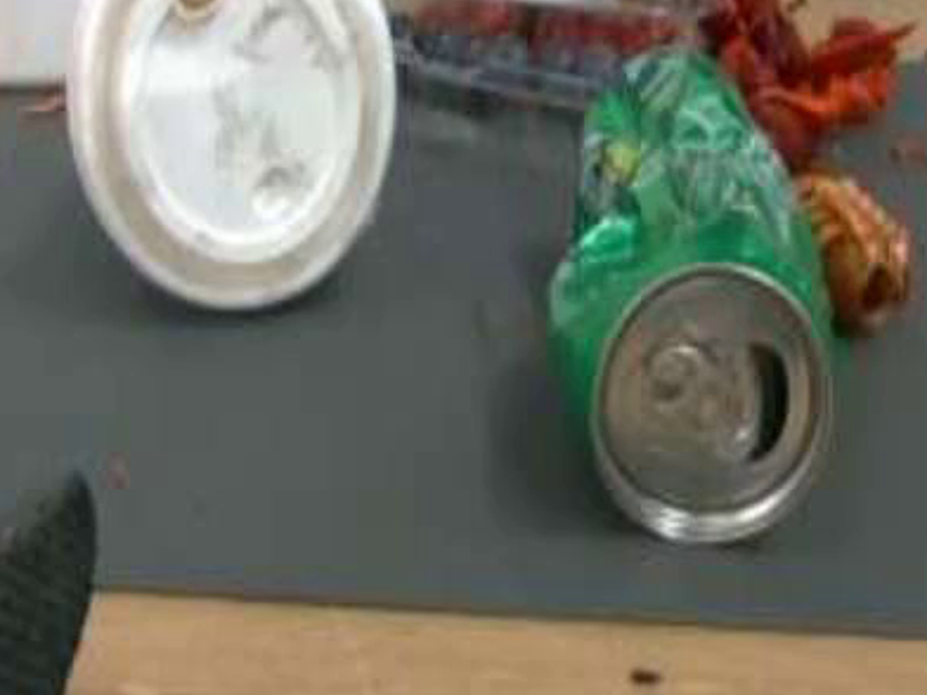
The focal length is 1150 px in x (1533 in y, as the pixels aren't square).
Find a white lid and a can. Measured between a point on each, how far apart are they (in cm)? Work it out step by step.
White lid: at (230, 57), depth ≈ 31.4 cm
Can: at (686, 289), depth ≈ 24.6 cm
Difference across the image ≈ 12.3 cm
Depth difference = 31.4 − 24.6 = 6.8 cm
Straight-line distance = √(difference across the image² + depth difference²) = √(12.3² + 6.8²) = 14.1 cm
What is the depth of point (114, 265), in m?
0.360
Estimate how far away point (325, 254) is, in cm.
33.6
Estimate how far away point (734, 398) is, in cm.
25.6
